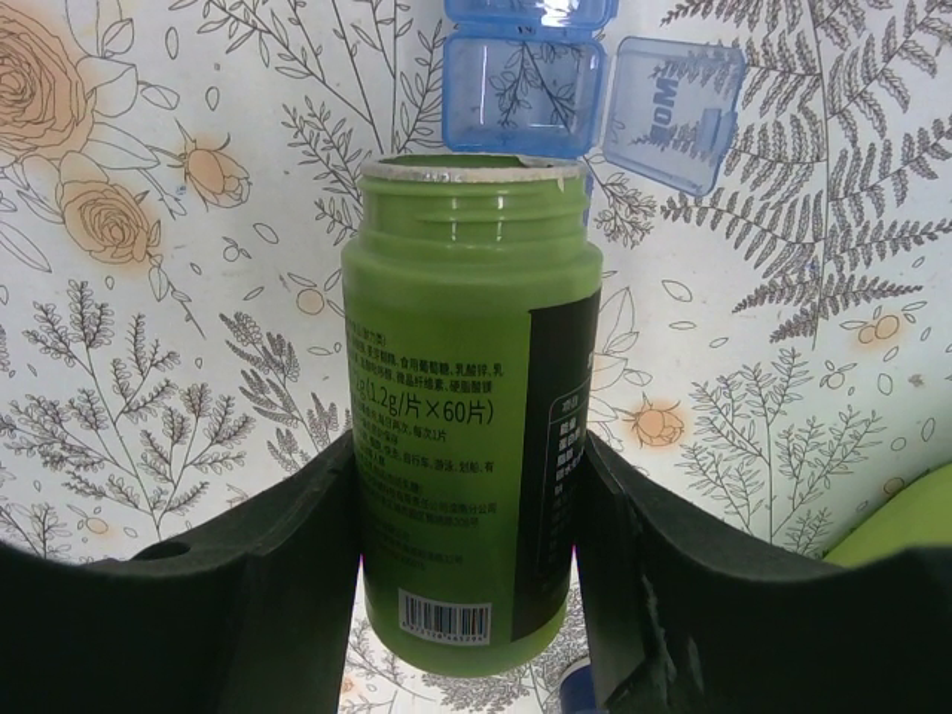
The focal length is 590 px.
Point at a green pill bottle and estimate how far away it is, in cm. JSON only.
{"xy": [473, 271], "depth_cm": 9.0}
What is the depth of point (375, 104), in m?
0.162
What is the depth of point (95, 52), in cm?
15.5
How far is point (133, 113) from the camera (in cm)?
16.2
